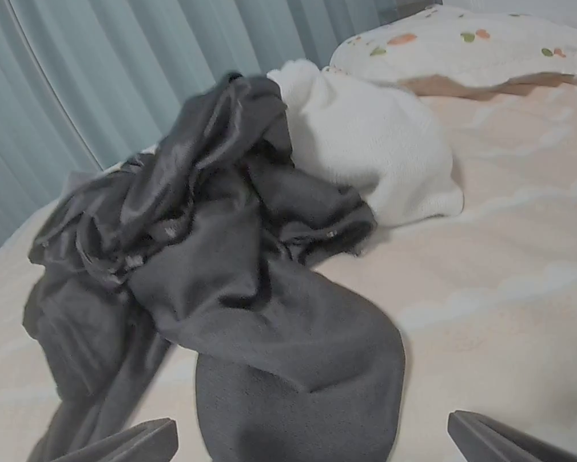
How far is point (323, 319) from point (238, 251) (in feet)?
0.236

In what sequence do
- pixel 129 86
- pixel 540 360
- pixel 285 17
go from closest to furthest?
pixel 540 360 → pixel 285 17 → pixel 129 86

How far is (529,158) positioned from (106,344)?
364mm

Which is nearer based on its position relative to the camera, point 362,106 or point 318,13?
point 362,106

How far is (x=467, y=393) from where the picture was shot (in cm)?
10.0

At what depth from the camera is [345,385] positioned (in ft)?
0.382

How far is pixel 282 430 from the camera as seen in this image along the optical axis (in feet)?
0.349

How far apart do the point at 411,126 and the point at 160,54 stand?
1.404m

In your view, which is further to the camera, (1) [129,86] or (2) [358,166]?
(1) [129,86]

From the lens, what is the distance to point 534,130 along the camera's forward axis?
0.814ft

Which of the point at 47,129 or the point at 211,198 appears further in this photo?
the point at 47,129

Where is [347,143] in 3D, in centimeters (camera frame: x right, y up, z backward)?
(3.7, 5.7, -18.8)

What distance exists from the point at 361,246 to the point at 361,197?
0.034m

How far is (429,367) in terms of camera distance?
11.7cm

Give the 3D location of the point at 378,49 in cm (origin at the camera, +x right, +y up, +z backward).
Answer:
(14.1, 29.8, -43.8)

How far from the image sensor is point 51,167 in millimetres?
1499

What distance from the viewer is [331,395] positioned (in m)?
0.115

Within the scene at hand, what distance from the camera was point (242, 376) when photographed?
135 millimetres

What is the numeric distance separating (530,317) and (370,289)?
89 millimetres

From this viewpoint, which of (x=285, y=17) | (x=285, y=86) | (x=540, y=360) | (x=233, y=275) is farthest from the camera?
(x=285, y=17)

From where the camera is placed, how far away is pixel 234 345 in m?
0.143

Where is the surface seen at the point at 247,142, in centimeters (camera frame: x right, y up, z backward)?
(-2.4, 5.3, -17.6)

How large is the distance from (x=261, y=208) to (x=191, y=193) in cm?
4.7
